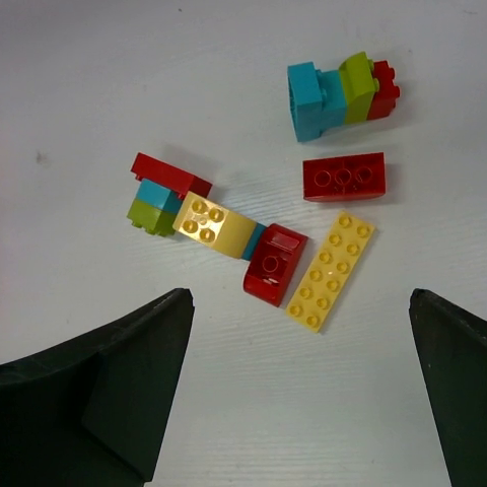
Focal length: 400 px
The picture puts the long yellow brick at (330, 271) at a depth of 312mm.
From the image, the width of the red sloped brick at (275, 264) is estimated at 35mm.
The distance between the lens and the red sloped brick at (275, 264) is 315mm.
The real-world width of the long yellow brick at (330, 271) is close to 31mm.
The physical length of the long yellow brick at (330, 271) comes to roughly 93mm.
